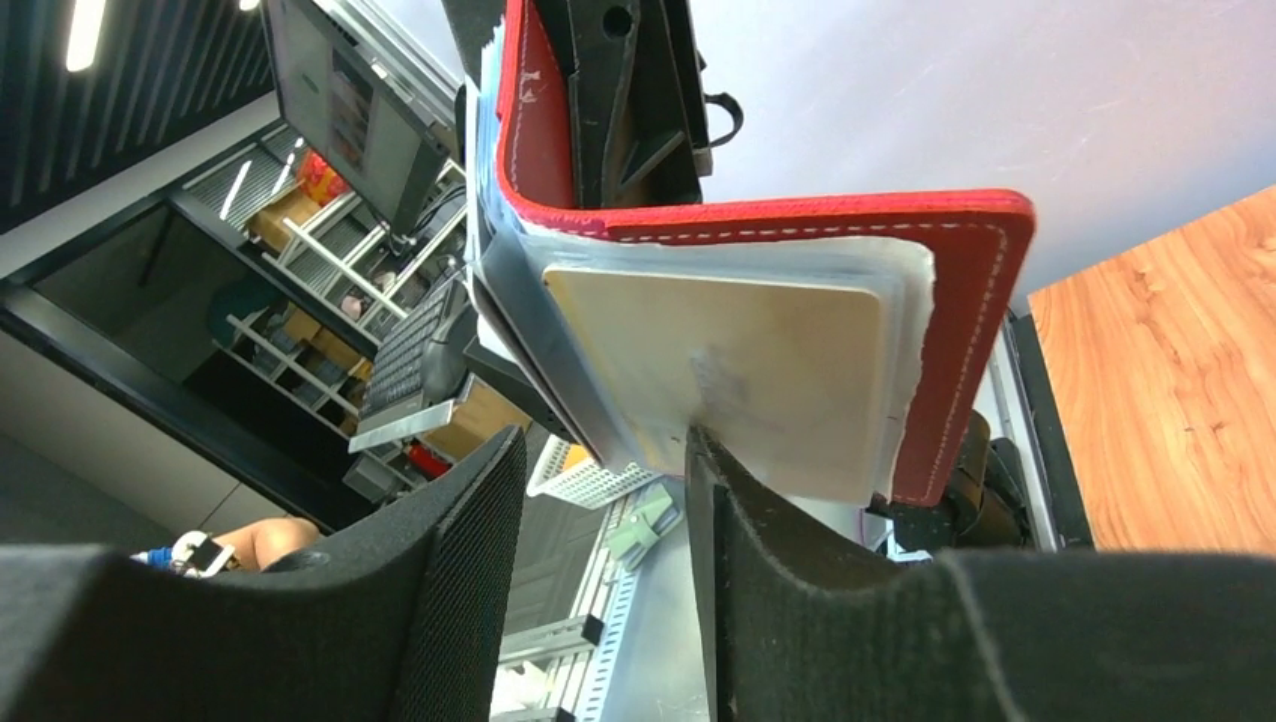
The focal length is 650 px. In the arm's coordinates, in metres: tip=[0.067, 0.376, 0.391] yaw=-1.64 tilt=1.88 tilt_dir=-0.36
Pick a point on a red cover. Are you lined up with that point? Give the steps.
Red cover: pixel (972, 224)
Going straight down, the gripper lands: below the picture
Error right in the picture ≈ 0.079 m
Error up in the picture ≈ -0.041 m (as if seen from straight overhead; perspective puts the point's pixel above the landing spot)
Picture right, in the arm's axes = (cos(yaw), sin(yaw)) = (cos(-1.64), sin(-1.64)) = (-0.069, -0.998)
Picture up, in the arm's axes = (-sin(yaw), cos(yaw)) = (0.998, -0.069)
Move = error right × picture right + error up × picture up = 0.079 × (-0.069, -0.998) + (-0.041) × (0.998, -0.069) = (-0.046, -0.076) m
Goal = tip + move = (0.067, 0.376) + (-0.046, -0.076) = (0.021, 0.300) m
Length of the move = √((-0.046)² + (-0.076)²) = 0.089 m
Lined up (within 0.02 m)? 0.089 ≥ 0.02, so no
